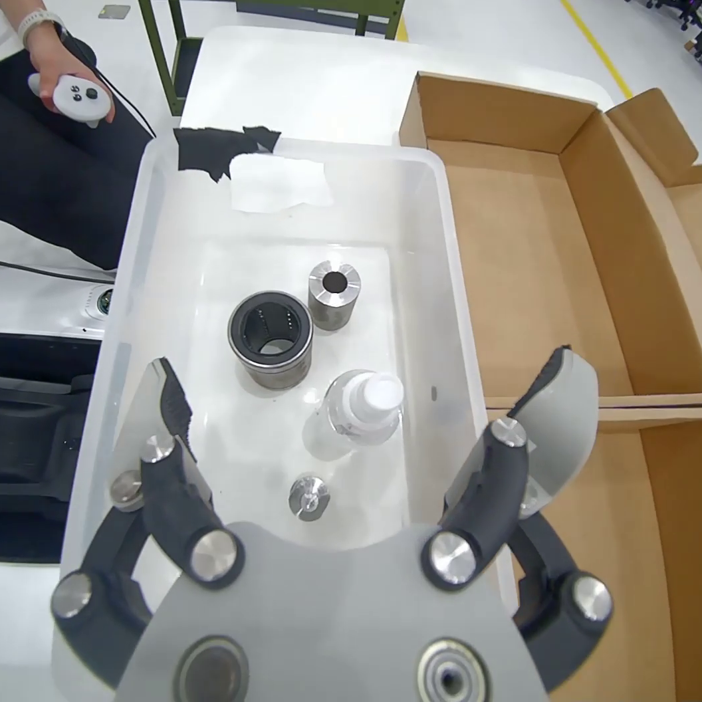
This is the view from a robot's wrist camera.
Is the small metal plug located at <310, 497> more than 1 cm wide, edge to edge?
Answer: yep
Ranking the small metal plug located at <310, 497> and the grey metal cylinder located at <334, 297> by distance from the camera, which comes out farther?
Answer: Of the small metal plug located at <310, 497> and the grey metal cylinder located at <334, 297>, the one farther from the camera is the grey metal cylinder.
